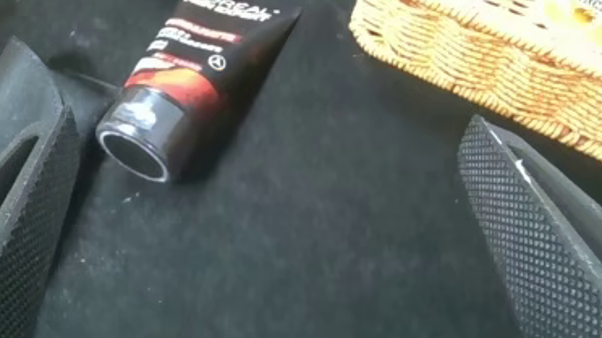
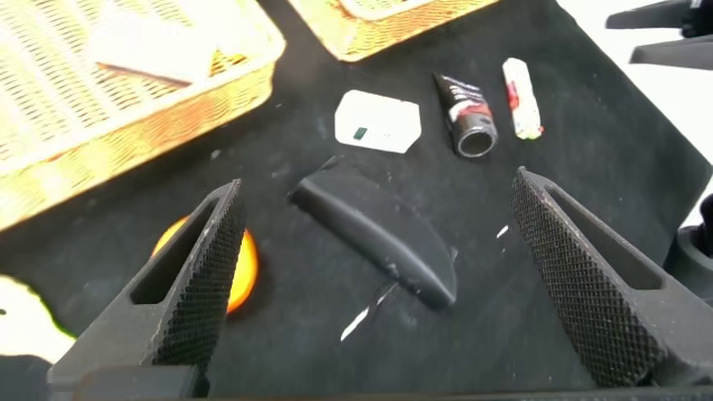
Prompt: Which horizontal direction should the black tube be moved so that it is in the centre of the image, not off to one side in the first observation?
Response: right

